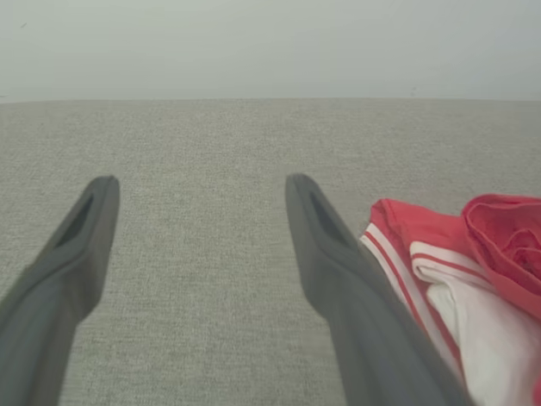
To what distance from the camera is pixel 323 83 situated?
2.074ft

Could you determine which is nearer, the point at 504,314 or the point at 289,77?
the point at 504,314

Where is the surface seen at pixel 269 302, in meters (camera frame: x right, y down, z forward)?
(-0.001, 0.054, 0.239)

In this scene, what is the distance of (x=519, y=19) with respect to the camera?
0.596 meters

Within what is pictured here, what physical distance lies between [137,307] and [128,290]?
0.013 meters

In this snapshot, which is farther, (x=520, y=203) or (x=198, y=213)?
(x=198, y=213)

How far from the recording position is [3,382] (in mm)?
60

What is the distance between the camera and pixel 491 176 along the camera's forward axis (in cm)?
34.1

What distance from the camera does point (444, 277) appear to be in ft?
0.715

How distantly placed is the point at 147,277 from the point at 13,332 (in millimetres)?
185

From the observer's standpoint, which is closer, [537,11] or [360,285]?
[360,285]

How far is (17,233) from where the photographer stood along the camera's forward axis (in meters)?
0.267

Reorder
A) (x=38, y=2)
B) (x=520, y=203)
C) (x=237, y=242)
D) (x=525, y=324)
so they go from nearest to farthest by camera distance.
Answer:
(x=525, y=324) < (x=520, y=203) < (x=237, y=242) < (x=38, y=2)

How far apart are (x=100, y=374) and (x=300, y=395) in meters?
0.094

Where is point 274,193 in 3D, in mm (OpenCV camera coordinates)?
(3, -7, 311)

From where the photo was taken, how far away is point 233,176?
327mm

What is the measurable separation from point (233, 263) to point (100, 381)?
96mm

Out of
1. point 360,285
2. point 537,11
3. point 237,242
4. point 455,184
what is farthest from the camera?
point 537,11

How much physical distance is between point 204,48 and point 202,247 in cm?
41.1

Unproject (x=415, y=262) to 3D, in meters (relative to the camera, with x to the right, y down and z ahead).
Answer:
(0.073, 0.029, 0.228)

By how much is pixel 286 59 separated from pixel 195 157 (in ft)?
1.049

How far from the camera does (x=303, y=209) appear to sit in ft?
0.308

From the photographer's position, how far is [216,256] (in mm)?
261
